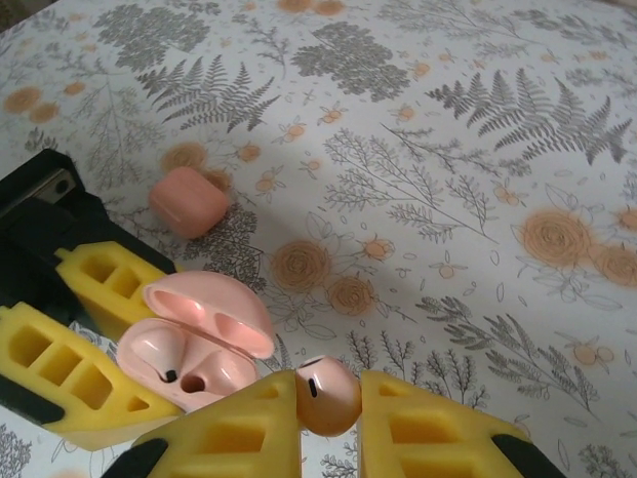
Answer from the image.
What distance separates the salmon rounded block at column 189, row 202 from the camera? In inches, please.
Around 11.5 inches.
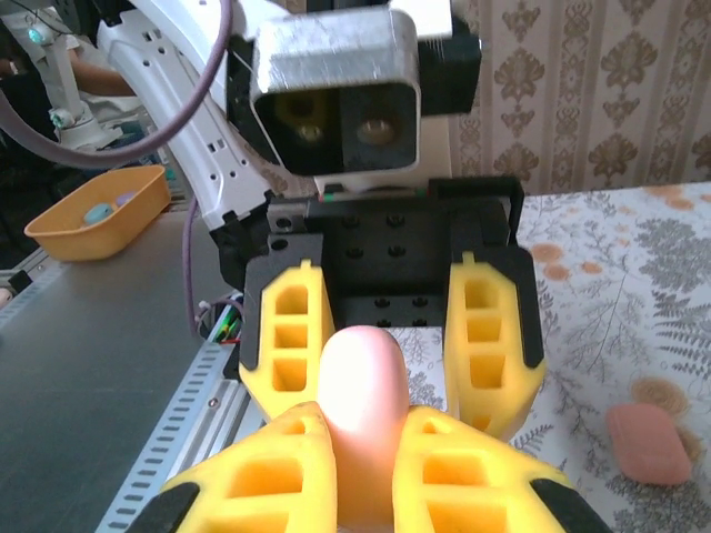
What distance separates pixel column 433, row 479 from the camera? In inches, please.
Around 2.7 inches.
